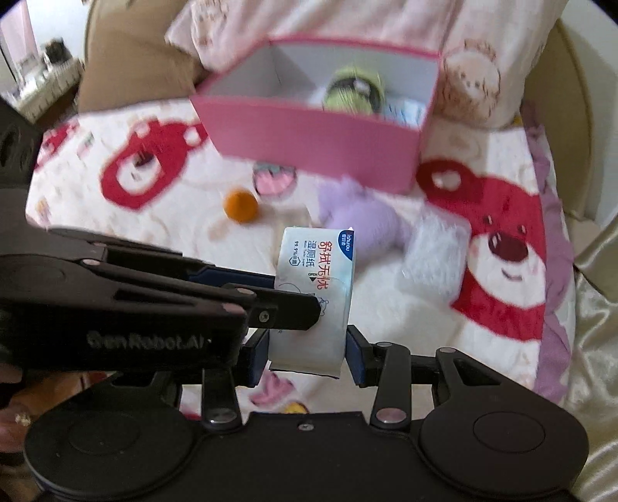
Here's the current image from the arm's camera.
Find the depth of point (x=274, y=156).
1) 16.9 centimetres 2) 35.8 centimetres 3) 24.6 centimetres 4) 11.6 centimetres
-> 2)
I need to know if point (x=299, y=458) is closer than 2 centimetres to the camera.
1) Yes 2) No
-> 2)
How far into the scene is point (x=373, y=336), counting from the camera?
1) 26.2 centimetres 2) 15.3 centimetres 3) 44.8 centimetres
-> 1)
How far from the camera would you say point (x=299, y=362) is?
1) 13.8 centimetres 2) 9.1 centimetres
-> 1)
